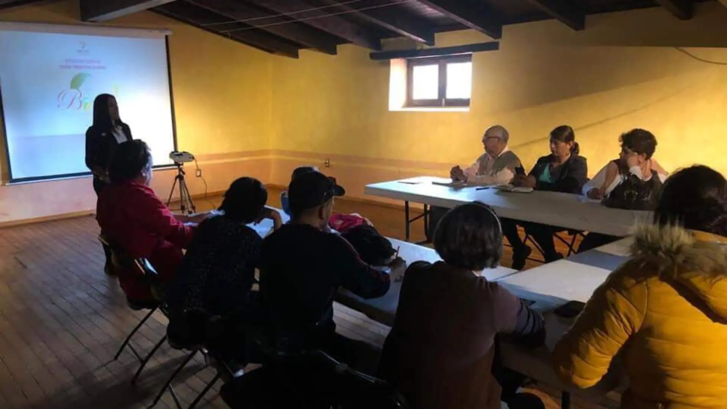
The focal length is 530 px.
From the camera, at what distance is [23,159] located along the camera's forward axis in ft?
19.4

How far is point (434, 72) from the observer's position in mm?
6352

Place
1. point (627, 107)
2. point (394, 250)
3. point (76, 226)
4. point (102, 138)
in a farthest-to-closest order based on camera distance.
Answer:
point (76, 226)
point (627, 107)
point (102, 138)
point (394, 250)

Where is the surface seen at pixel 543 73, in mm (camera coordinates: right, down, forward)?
(1777, -1296, 5207)

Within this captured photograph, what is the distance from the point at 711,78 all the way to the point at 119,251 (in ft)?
14.9

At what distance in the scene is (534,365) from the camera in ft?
4.43

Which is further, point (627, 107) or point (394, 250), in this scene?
point (627, 107)

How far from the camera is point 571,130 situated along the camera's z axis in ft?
12.5

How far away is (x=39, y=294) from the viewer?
3.81 m

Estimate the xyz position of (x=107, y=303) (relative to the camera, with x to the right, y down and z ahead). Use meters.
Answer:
(-1.76, 0.68, 3.62)

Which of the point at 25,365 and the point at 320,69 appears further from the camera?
the point at 320,69

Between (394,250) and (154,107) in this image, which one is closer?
(394,250)

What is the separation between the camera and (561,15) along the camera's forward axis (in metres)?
4.61

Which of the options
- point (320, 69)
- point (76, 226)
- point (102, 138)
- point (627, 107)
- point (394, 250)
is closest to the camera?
point (394, 250)

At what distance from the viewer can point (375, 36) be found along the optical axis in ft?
21.1

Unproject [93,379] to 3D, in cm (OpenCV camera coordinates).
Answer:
(-136, 88, 264)

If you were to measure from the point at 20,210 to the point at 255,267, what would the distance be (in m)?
5.36

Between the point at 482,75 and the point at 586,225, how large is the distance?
3.22 meters

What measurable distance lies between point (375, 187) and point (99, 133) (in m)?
2.12

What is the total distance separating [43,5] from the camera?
19.2 feet

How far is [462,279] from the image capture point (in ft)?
4.20

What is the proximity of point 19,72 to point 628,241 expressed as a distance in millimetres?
6436

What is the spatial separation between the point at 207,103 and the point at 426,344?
677cm
